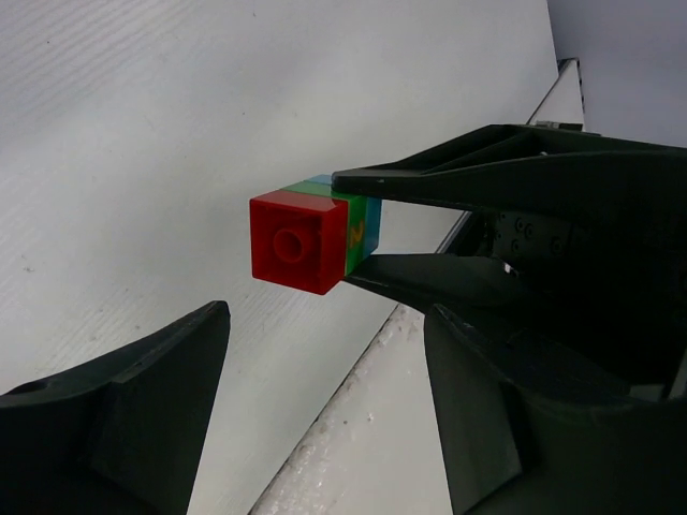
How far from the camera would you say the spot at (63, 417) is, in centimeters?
6.2
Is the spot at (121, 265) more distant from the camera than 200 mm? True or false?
True
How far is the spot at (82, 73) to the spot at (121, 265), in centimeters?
10.5
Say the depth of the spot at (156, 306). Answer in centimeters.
26.7
